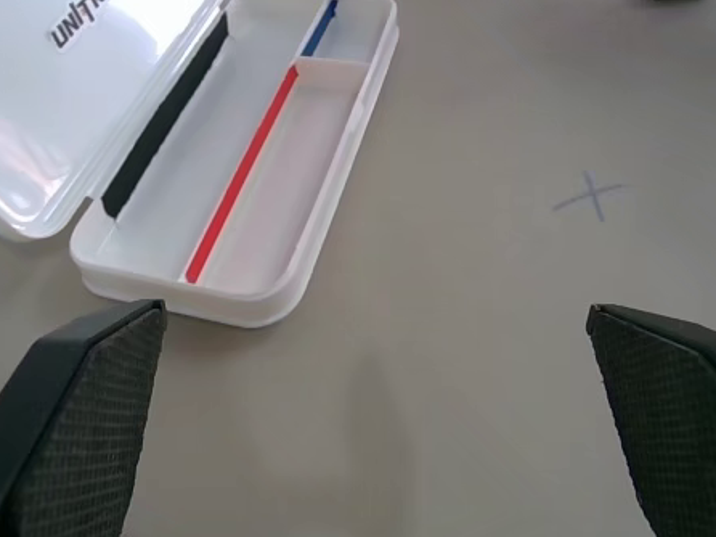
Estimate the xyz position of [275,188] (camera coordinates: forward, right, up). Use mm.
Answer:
(272, -36, 34)

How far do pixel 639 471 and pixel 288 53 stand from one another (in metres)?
0.29

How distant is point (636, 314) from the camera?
9.6 centimetres

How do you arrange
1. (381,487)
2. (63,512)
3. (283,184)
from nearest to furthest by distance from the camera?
(63,512)
(381,487)
(283,184)

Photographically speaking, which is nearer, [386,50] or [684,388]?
[684,388]

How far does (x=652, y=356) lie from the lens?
3.36 inches

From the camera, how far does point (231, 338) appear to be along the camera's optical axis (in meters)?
0.22

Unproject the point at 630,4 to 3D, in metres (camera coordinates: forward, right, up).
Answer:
(0.328, 0.140, 0.136)

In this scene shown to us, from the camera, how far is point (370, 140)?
0.28m

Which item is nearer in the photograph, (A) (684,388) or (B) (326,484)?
(A) (684,388)

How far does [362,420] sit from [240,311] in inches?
2.27

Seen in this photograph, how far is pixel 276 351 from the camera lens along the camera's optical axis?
21.7 cm

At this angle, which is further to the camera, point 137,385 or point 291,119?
point 291,119

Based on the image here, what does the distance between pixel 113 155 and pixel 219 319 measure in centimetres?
10.1

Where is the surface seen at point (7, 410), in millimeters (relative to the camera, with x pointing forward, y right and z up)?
(62, -35, -14)

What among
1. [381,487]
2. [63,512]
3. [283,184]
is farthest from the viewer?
[283,184]

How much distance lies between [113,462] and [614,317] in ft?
0.24

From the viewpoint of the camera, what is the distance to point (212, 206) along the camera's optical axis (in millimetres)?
268

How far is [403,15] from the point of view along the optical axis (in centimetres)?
33.7

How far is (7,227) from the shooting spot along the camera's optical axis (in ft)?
0.83

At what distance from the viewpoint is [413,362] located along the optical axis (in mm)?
212

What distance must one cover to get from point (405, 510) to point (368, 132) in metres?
0.16
